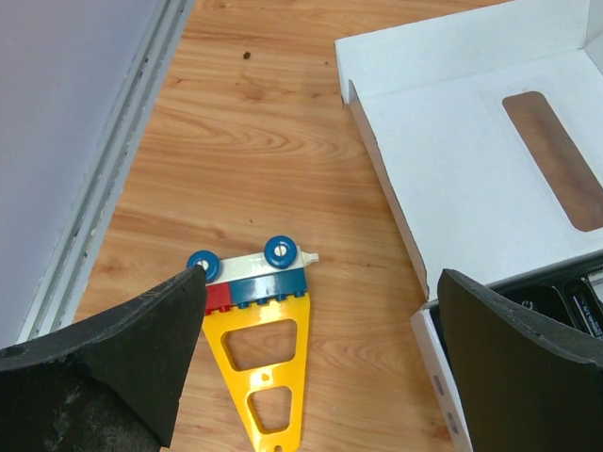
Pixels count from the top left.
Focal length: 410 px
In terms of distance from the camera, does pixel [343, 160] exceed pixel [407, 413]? Yes.
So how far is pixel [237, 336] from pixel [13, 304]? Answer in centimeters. Best guess: 23.7 cm.
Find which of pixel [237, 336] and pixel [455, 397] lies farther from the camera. Pixel [237, 336] is deeper.
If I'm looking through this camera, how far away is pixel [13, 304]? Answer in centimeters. Maybe 42.1 cm.
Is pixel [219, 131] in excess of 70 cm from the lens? No.
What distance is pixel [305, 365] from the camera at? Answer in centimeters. The camera is 35.5 cm from pixel [305, 365].
